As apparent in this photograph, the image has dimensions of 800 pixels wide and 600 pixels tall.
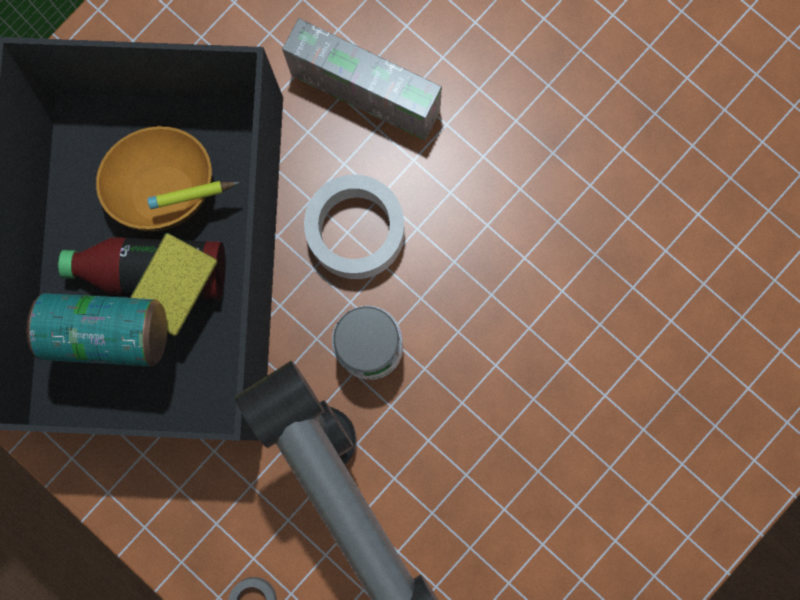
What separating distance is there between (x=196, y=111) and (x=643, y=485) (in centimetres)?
63.6

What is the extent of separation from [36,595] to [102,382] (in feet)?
3.33

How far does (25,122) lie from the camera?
122.0cm

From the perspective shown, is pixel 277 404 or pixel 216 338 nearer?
pixel 277 404

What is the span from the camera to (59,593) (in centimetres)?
212.3

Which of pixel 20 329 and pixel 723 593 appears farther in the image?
pixel 723 593

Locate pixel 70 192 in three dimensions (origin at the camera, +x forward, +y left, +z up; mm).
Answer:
(1300, 364, 119)

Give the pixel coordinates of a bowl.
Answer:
(152, 175)

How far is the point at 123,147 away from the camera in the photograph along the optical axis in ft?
4.19

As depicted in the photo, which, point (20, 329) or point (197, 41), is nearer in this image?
point (20, 329)

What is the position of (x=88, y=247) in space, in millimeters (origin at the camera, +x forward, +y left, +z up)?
(1293, 342, 58)

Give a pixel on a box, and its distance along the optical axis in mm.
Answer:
(362,79), 1218 mm

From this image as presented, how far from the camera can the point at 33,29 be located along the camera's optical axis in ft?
6.71

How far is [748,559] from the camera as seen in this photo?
6.924 feet

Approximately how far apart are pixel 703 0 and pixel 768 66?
103 mm

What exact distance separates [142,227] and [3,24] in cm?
90.8

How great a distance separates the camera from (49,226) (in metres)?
1.30

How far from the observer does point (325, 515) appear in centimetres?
103.0

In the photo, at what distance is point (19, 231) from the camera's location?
3.989ft
